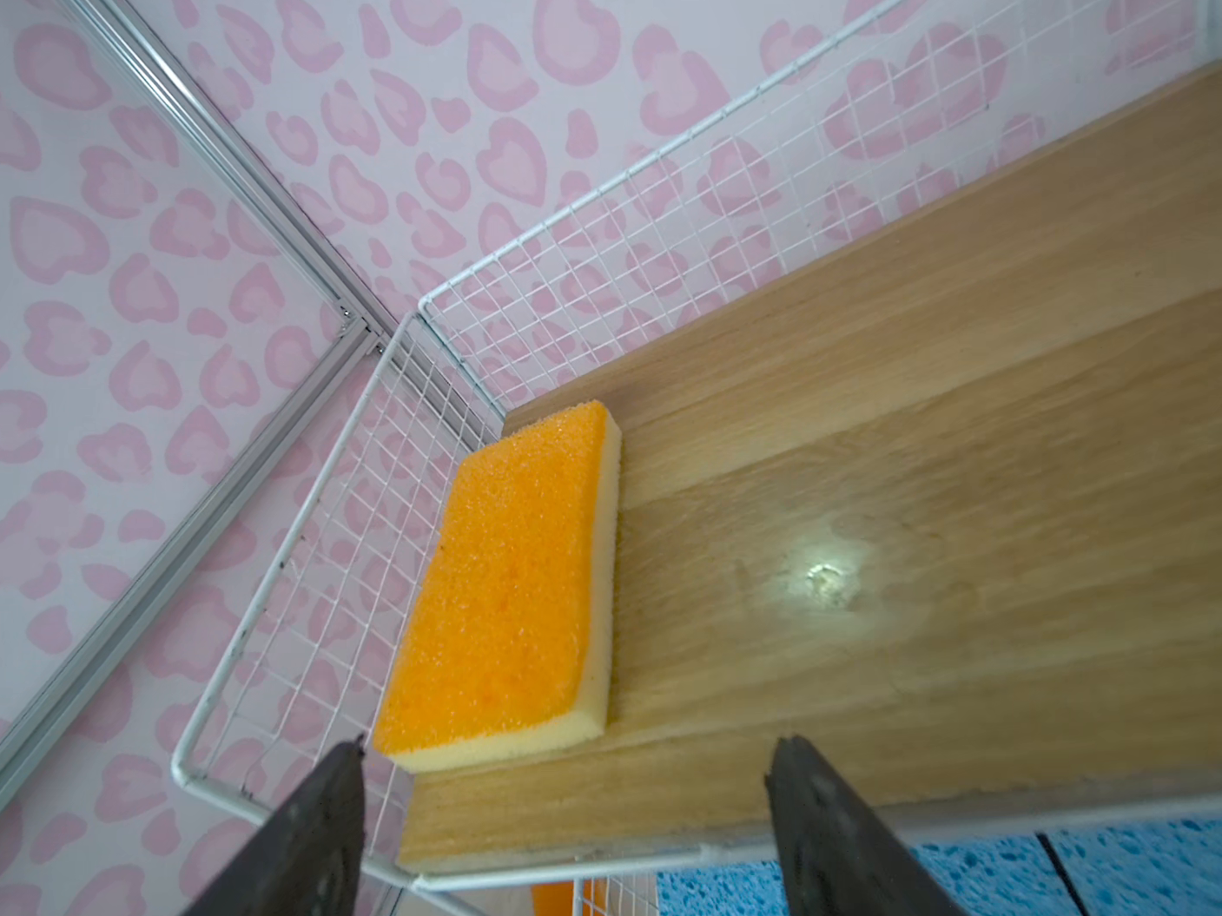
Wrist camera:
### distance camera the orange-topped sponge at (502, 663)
16.3cm

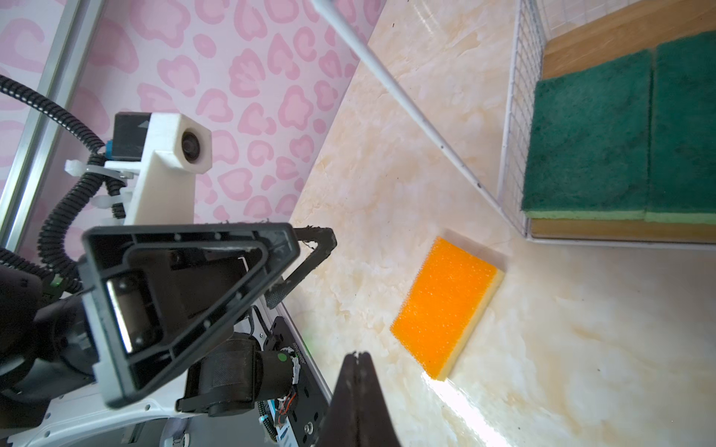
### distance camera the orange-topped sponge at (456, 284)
24.4cm

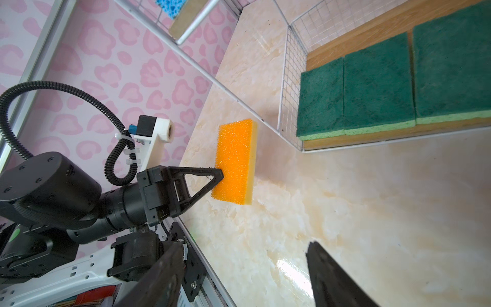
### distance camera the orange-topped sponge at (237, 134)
25.8cm

